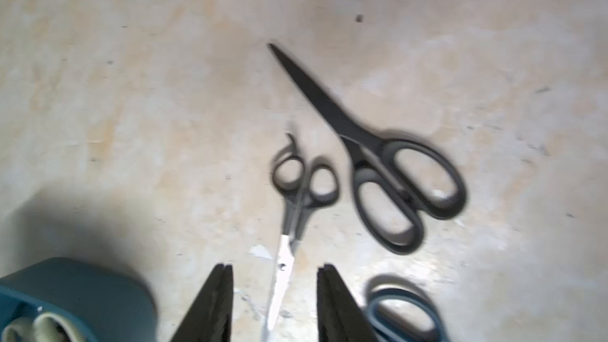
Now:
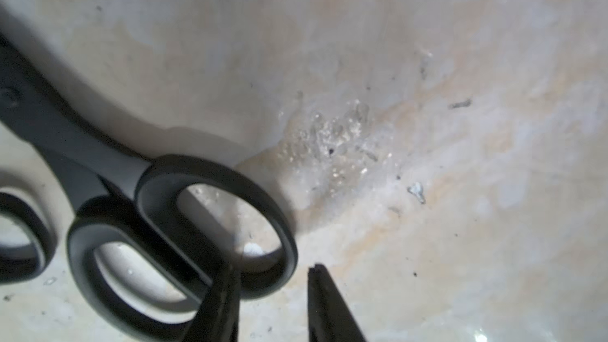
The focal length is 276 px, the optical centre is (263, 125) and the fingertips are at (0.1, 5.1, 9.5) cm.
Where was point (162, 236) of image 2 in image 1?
[390, 179]
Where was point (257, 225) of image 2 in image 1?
[437, 175]
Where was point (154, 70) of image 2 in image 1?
[380, 103]
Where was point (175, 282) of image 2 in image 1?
[401, 204]
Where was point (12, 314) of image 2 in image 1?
[317, 238]
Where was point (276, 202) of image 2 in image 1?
[447, 160]
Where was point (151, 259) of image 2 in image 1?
[388, 191]
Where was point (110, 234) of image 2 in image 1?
[370, 177]
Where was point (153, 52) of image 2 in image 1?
[379, 97]
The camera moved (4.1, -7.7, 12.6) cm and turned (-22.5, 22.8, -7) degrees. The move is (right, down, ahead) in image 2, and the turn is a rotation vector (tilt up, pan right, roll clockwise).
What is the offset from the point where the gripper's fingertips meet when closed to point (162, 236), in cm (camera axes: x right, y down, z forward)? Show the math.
Match in image 1: (390, 179)
Lens distortion: small
With the camera's turn undone = (390, 179) rotated by (22.5, -22.8, 7) degrees = (271, 75)
Disparity in y = 75 - 236 = -161 px
Pixels from centre = 75 - 125 = -50 px
Depth = (focal length * move down - pixels from centre * move ahead) / disparity = (276 * (-7.7) - (-50) * 12.6) / (-161) = (-2125.2 - (-630)) / (-161) = -1495.2 / (-161) = 9.3 cm
Right of the camera ≈ -3.4 cm
Down from the camera ≈ 3.5 cm
From the fingertips = (right, down, depth) - fingertips = (-3.4, 3.5, 9.3) - (0.1, 5.1, 9.5) = (-3.5, -1.6, -0.2) cm
Between the fingers? maybe
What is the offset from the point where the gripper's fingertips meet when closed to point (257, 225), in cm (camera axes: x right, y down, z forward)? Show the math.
Match in image 1: (437, 175)
Lens distortion: small
With the camera's turn undone = (437, 175) rotated by (22.5, -22.8, 7) degrees = (308, 77)
Disparity in y = 77 - 225 = -148 px
Pixels from centre = 77 - 125 = -48 px
Depth = (focal length * move down - pixels from centre * move ahead) / disparity = (276 * (-7.7) - (-48) * 12.6) / (-148) = (-2125.2 - (-604.8)) / (-148) = -1520.4 / (-148) = 10.3 cm
Right of the camera ≈ -0.2 cm
Down from the camera ≈ 3.5 cm
From the fingertips = (right, down, depth) - fingertips = (-0.2, 3.5, 10.3) - (0.1, 5.1, 9.5) = (-0.3, -1.6, 0.8) cm
Between the fingers? maybe
